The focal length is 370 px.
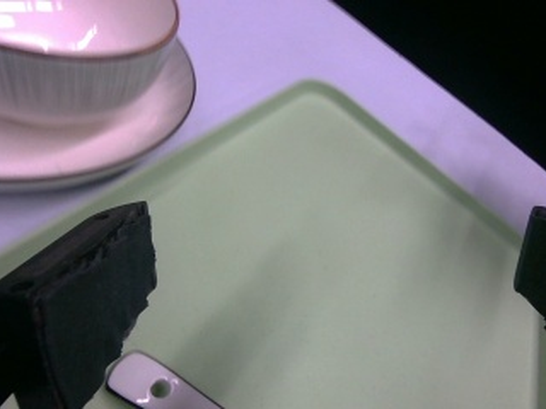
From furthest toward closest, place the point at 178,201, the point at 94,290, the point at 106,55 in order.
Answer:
1. the point at 178,201
2. the point at 106,55
3. the point at 94,290

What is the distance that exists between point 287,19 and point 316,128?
17.4cm

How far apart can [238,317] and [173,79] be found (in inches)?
5.77

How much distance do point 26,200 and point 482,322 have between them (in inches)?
10.74

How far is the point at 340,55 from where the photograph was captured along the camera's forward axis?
0.399m

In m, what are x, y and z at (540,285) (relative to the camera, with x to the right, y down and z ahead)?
(0.058, 0.018, 0.076)

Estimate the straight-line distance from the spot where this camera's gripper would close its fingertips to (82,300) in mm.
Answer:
70

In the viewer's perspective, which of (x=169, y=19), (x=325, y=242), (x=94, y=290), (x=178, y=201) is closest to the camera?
(x=94, y=290)

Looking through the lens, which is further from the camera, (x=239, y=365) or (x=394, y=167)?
(x=394, y=167)

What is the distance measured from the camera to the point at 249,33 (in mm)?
348

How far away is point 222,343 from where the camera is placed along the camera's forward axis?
16.9 centimetres

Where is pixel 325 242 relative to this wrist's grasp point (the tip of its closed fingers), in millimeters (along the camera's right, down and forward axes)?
(14, 16, 115)

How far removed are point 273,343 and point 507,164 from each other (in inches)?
14.64

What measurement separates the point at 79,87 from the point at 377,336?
187 mm

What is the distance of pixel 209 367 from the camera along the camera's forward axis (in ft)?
0.528

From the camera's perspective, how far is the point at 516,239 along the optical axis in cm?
30.2

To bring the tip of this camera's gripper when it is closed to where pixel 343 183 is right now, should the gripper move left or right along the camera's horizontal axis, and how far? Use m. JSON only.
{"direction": "right", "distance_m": 0.034}

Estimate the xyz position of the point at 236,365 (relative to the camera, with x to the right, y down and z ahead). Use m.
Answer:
(-0.016, 0.071, 0.165)

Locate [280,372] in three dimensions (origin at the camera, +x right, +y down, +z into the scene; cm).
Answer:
(0.4, 7.8, 17.1)

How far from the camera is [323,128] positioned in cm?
30.0

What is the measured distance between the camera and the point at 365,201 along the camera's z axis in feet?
0.876

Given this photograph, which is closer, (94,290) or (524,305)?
(94,290)

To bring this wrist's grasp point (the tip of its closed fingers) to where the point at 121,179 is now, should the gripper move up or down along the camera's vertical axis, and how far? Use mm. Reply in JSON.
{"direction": "up", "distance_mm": 21}

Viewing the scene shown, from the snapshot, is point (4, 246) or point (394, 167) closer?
point (4, 246)

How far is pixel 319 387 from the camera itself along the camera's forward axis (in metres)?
0.173

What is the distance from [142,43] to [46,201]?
0.285 feet

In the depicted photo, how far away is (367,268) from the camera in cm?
22.9
